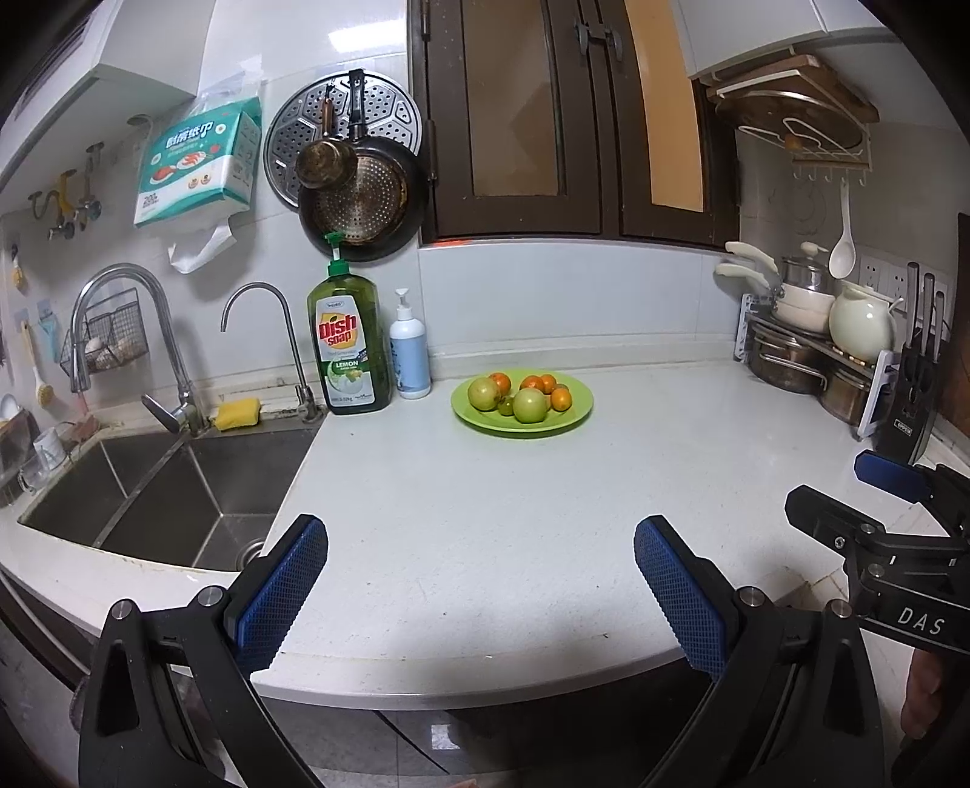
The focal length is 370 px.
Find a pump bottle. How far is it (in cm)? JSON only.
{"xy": [410, 345], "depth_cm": 59.0}
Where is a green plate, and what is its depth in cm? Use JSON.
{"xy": [576, 417], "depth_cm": 51.2}
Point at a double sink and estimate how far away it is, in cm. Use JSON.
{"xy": [165, 484], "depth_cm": 49.7}
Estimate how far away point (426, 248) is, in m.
0.610
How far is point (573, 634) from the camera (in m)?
0.243
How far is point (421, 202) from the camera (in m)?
0.549
